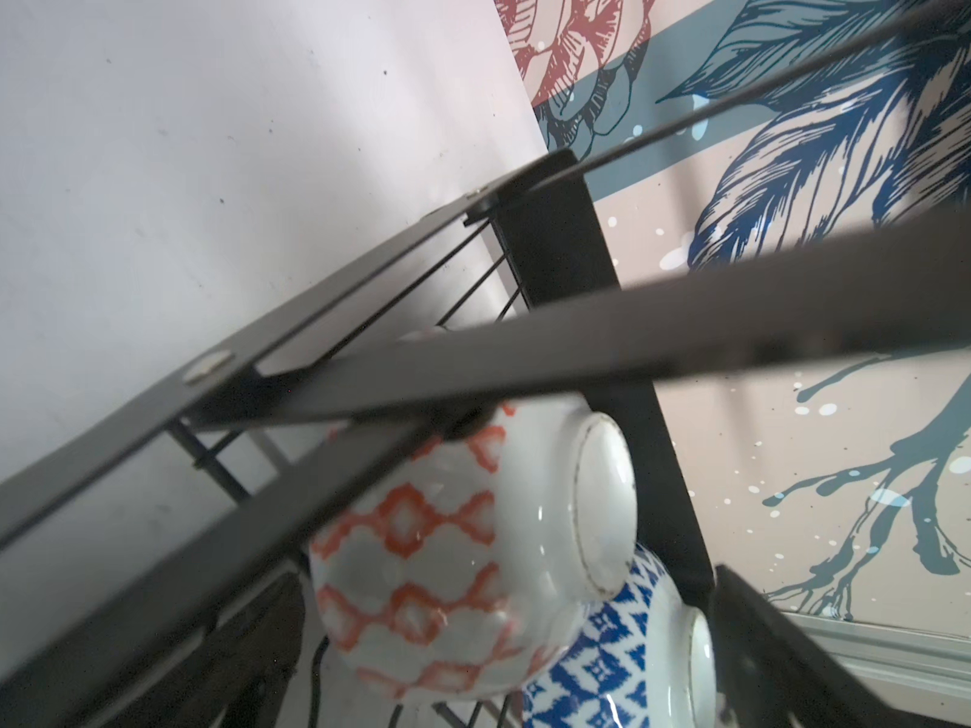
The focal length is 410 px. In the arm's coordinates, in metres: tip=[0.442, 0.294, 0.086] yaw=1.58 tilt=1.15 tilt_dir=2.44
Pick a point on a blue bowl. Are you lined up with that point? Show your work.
Blue bowl: pixel (610, 667)
Spot straight below the gripper: (331, 562)
Offset right in the picture ≈ 0.076 m
Offset up in the picture ≈ -0.035 m
Picture right, in the arm's axes = (cos(yaw), sin(yaw)) = (cos(1.58), sin(1.58)) = (-0.009, 1.000)
Picture up, in the arm's axes = (-sin(yaw), cos(yaw)) = (-1.000, -0.009)
Move = offset right × picture right + offset up × picture up = 0.076 × (-0.009, 1.000) + (-0.035) × (-1.000, -0.009) = (0.034, 0.076) m
New position = tip + move = (0.442, 0.294) + (0.034, 0.076) = (0.476, 0.370) m
Length of the move = √(0.034² + 0.076²) = 0.083 m
Lined up (within 0.02 m)? 0.083 ≥ 0.02, so no
